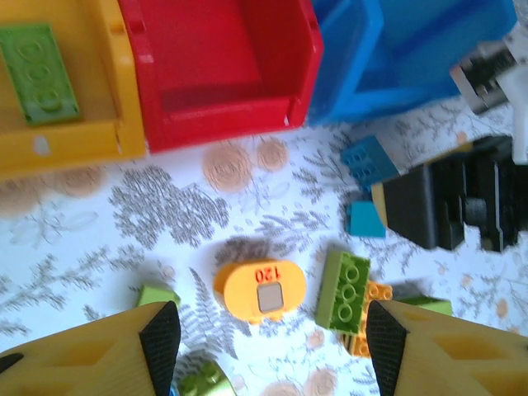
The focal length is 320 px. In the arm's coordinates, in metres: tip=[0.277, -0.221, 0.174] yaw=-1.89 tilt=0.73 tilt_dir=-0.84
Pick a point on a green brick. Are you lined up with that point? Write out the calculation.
Green brick: pixel (30, 49)
Spot straight below the gripper: (184, 278)
Offset right in the image ≈ -0.104 m
Offset up in the image ≈ 0.148 m
Image right, in the arm's axes = (cos(yaw), sin(yaw)) = (cos(-1.89), sin(-1.89)) = (-0.314, -0.949)
Image up, in the arm's axes = (-sin(yaw), cos(yaw)) = (0.949, -0.314)
Move = offset right × image right + offset up × image up = -0.104 × (-0.314, -0.949) + 0.148 × (0.949, -0.314) = (0.173, 0.052) m
Goal = tip + move = (0.277, -0.221) + (0.173, 0.052) = (0.450, -0.169) m
Distance to move = √(0.173² + 0.052²) = 0.181 m
Lined up (within 0.02 m)? 0.181 ≥ 0.02, so no
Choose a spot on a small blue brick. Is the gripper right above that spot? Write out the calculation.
Small blue brick: pixel (365, 222)
Spot straight below the gripper: (184, 278)
Offset right in the image ≈ 0.152 m
Offset up in the image ≈ 0.043 m
Image right, in the arm's axes = (cos(yaw), sin(yaw)) = (cos(-1.89), sin(-1.89)) = (-0.314, -0.949)
Image up, in the arm's axes = (-sin(yaw), cos(yaw)) = (0.949, -0.314)
Move = offset right × image right + offset up × image up = 0.152 × (-0.314, -0.949) + 0.043 × (0.949, -0.314) = (-0.007, -0.158) m
Goal = tip + move = (0.277, -0.221) + (-0.007, -0.158) = (0.270, -0.379) m
Distance to move = √((-0.007)² + (-0.158)²) = 0.158 m
Lined up (within 0.02 m)? 0.158 ≥ 0.02, so no
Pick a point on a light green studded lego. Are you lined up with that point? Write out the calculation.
Light green studded lego: pixel (345, 276)
Spot straight below the gripper: (184, 278)
Offset right in the image ≈ 0.128 m
Offset up in the image ≈ -0.003 m
Image right, in the arm's axes = (cos(yaw), sin(yaw)) = (cos(-1.89), sin(-1.89)) = (-0.314, -0.949)
Image up, in the arm's axes = (-sin(yaw), cos(yaw)) = (0.949, -0.314)
Move = offset right × image right + offset up × image up = 0.128 × (-0.314, -0.949) + (-0.003) × (0.949, -0.314) = (-0.043, -0.121) m
Goal = tip + move = (0.277, -0.221) + (-0.043, -0.121) = (0.234, -0.342) m
Distance to move = √((-0.043)² + (-0.121)²) = 0.128 m
Lined up (within 0.02 m)? 0.128 ≥ 0.02, so no
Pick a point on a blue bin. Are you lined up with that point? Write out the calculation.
Blue bin: pixel (391, 49)
Spot straight below the gripper: (184, 278)
Offset right in the image ≈ 0.211 m
Offset up in the image ≈ 0.232 m
Image right, in the arm's axes = (cos(yaw), sin(yaw)) = (cos(-1.89), sin(-1.89)) = (-0.314, -0.949)
Image up, in the arm's axes = (-sin(yaw), cos(yaw)) = (0.949, -0.314)
Move = offset right × image right + offset up × image up = 0.211 × (-0.314, -0.949) + 0.232 × (0.949, -0.314) = (0.154, -0.273) m
Goal = tip + move = (0.277, -0.221) + (0.154, -0.273) = (0.431, -0.494) m
Distance to move = √(0.154² + (-0.273)²) = 0.313 m
Lined up (within 0.02 m)? 0.313 ≥ 0.02, so no
